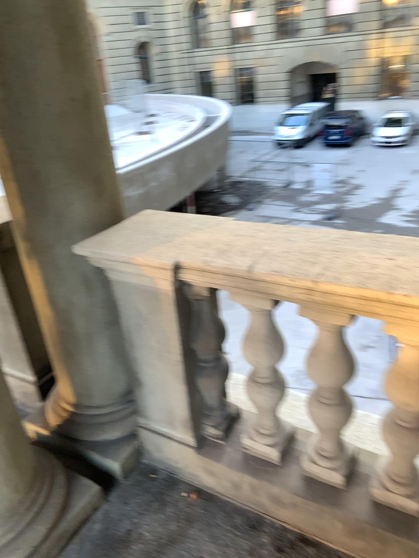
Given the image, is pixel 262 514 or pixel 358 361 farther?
pixel 262 514

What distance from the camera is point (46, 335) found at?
1.91 m

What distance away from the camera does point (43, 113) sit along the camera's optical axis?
4.76ft

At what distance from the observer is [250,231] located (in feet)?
4.70

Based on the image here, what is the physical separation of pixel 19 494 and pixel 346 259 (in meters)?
1.28

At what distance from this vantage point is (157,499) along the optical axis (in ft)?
5.80

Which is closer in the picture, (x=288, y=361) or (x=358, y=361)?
(x=358, y=361)

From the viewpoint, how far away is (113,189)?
172 cm

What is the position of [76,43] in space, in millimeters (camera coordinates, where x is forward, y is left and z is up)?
(1461, 417, 724)

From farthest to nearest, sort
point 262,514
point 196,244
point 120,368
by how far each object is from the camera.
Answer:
point 120,368 → point 262,514 → point 196,244

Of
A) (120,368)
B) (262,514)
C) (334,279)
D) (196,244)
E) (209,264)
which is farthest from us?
(120,368)

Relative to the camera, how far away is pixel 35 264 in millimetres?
1703

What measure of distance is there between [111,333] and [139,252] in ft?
1.87

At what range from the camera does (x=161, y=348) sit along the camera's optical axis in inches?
63.3

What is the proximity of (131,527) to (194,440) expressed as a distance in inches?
14.6

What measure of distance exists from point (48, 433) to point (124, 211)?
1040mm

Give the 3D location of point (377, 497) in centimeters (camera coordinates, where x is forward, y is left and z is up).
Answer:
(143, -52, -69)

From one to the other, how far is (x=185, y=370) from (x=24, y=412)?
3.35ft

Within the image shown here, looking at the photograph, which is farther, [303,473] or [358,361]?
[303,473]

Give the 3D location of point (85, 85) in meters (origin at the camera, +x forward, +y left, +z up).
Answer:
(1.51, 0.40, 0.62)

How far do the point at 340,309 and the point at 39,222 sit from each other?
104 centimetres

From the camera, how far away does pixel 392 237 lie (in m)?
1.29

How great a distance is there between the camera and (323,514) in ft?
4.99
